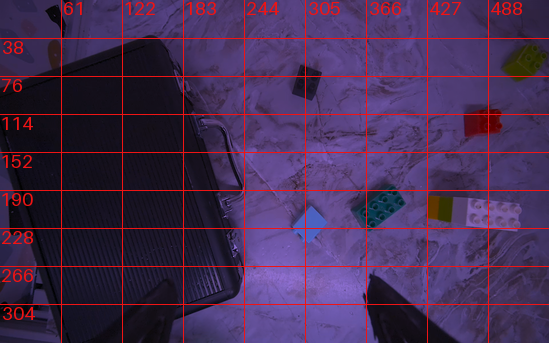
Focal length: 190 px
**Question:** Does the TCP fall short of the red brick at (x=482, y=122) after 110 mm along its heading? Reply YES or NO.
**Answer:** YES

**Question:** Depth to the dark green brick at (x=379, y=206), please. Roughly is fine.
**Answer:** It's about 265 mm away.

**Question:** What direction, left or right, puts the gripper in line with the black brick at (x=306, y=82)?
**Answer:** From what I can see, right.

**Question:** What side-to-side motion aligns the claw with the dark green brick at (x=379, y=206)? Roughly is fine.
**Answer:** Estimate: 149 mm right.

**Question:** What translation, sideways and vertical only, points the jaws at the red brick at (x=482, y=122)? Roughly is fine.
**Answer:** Move 298 mm right and 32 mm up.

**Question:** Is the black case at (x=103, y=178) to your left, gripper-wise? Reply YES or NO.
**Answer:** YES

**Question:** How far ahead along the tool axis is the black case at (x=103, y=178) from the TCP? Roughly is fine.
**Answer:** The black case at (x=103, y=178): 130 mm.

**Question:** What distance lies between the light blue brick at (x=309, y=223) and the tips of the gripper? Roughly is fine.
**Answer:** 179 mm from the fingertips.

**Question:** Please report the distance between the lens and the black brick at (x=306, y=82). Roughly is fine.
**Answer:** Its depth is about 268 mm.

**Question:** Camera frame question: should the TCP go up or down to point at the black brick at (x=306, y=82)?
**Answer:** It has to go up to point at the black brick at (x=306, y=82).

